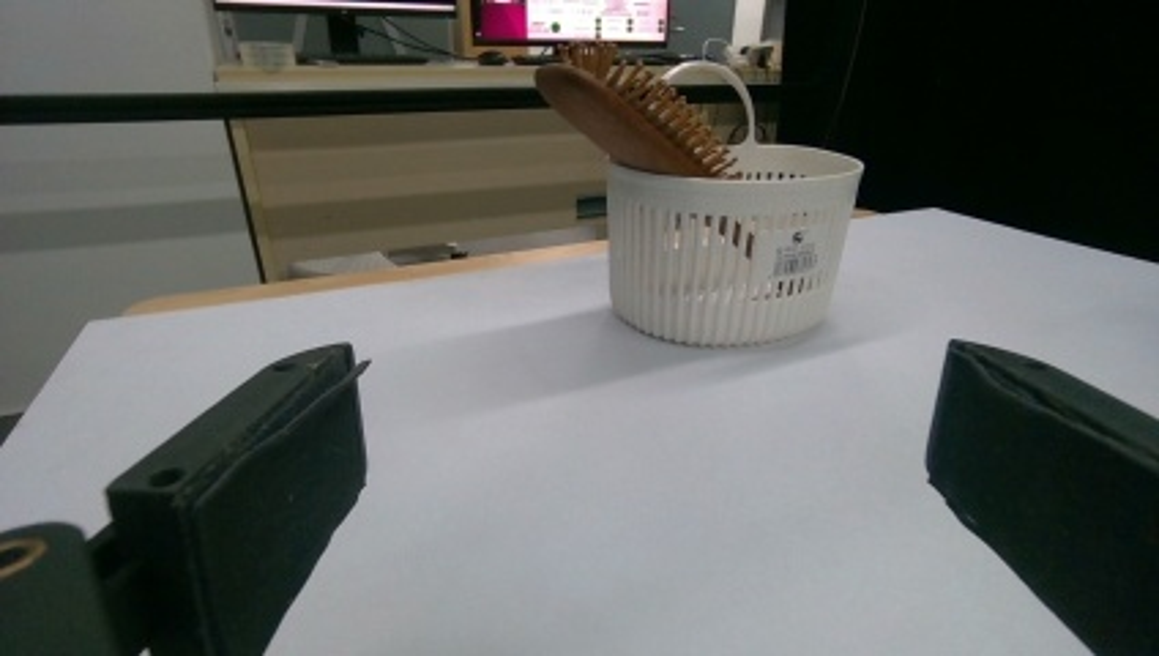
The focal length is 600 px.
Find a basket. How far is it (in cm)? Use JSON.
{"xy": [725, 247], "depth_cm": 32.4}
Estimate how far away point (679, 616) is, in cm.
18.8
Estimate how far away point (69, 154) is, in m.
1.121
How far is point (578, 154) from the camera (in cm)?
158.7
